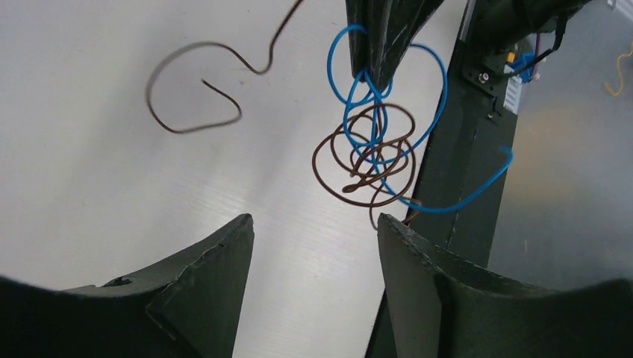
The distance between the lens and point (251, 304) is twelve inches.
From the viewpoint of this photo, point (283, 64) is fourteen inches away.
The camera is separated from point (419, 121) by sixteen inches.
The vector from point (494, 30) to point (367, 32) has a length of sixteen inches.
